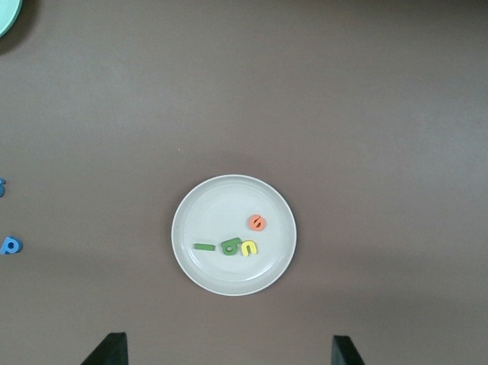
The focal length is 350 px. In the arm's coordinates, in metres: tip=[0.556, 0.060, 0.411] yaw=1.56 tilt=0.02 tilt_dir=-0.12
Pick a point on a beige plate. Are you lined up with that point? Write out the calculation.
Beige plate: pixel (218, 202)
Where the gripper would land: (247, 219)
Gap right in the image ≈ -0.045 m
Gap up in the image ≈ 0.029 m
Image right, in the arm's axes = (cos(yaw), sin(yaw)) = (cos(1.56), sin(1.56)) = (0.011, 1.000)
Image up, in the arm's axes = (-sin(yaw), cos(yaw)) = (-1.000, 0.011)
Move = gap right * image right + gap up * image up = -0.045 * (0.011, 1.000) + 0.029 * (-1.000, 0.011) = (-0.029, -0.045) m
Target = tip + move = (0.556, 0.060) + (-0.029, -0.045) = (0.527, 0.015) m
Distance to move = sqrt((-0.029)^2 + (-0.045)^2) = 0.054 m
Lined up (within 0.02 m)? 0.054 >= 0.02, so no
